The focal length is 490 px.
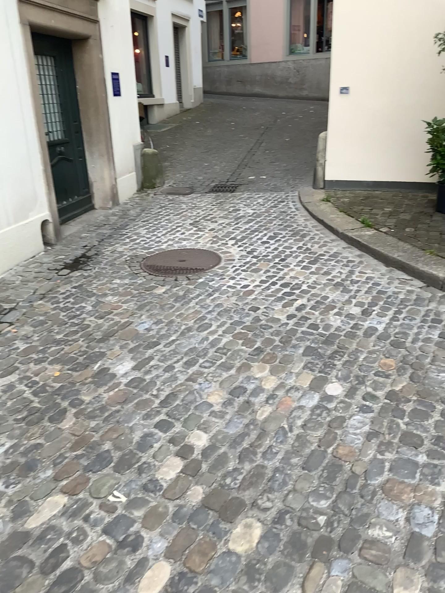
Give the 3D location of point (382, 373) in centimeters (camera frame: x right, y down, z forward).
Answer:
(85, 44, 261)

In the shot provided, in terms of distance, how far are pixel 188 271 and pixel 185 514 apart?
2.50m

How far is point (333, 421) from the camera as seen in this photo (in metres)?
2.26

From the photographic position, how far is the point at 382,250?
4309 mm

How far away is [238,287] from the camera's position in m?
3.74

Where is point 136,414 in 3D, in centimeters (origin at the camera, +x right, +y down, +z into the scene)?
(-41, 60, 237)

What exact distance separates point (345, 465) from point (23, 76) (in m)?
4.08

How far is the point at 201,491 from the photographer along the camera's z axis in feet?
6.26

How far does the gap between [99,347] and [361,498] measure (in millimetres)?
1758

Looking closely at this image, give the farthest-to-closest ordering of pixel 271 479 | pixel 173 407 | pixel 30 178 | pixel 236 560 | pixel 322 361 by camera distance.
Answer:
pixel 30 178 → pixel 322 361 → pixel 173 407 → pixel 271 479 → pixel 236 560

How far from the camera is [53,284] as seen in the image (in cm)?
399

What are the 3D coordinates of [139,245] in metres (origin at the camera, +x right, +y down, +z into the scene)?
(-0.80, -0.43, 4.76)

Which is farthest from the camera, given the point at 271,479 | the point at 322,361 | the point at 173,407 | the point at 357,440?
the point at 322,361

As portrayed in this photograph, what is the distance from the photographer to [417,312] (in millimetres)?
3268

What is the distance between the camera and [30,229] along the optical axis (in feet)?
14.5

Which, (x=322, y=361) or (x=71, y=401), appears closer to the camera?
(x=71, y=401)

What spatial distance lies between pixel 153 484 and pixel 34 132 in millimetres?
3694

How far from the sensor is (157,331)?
124 inches

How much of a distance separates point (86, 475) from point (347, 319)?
1.88 metres

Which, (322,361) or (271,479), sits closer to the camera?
(271,479)

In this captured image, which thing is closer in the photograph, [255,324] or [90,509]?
[90,509]

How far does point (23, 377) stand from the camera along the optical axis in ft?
8.94

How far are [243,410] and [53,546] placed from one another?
1.00 metres
